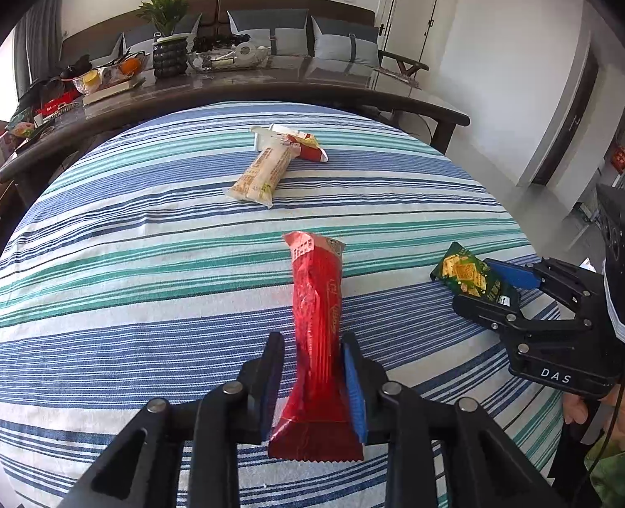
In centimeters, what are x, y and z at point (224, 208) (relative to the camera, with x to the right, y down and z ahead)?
(-7.2, -3.8, 19.8)

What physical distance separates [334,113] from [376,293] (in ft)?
1.220

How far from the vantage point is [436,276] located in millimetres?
176

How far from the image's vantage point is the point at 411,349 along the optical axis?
0.140 meters

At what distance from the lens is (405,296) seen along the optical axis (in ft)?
0.545

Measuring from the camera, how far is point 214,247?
0.551 feet

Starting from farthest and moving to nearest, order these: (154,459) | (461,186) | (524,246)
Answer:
(461,186), (524,246), (154,459)

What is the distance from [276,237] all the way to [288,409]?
4.78 inches

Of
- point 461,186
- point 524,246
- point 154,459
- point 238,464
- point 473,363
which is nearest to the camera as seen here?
point 154,459

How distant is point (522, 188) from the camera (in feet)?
5.557

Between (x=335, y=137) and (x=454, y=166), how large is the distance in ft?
0.653

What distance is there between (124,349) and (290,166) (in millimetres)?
223

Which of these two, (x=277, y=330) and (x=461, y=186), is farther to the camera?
(x=461, y=186)

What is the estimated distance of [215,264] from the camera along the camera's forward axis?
0.528 feet

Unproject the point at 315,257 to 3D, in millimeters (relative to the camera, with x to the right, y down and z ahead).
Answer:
(2, 2, 135)

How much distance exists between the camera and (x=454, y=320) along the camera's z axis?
157 mm

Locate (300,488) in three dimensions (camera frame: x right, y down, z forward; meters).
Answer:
(-0.006, 0.108, 0.081)

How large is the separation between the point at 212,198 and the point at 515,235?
355mm

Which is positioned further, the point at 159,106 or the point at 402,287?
the point at 159,106

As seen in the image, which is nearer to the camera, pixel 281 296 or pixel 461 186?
pixel 281 296

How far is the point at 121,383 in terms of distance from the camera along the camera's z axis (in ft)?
0.317

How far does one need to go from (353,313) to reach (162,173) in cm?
23.2

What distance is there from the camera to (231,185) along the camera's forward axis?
0.721 ft
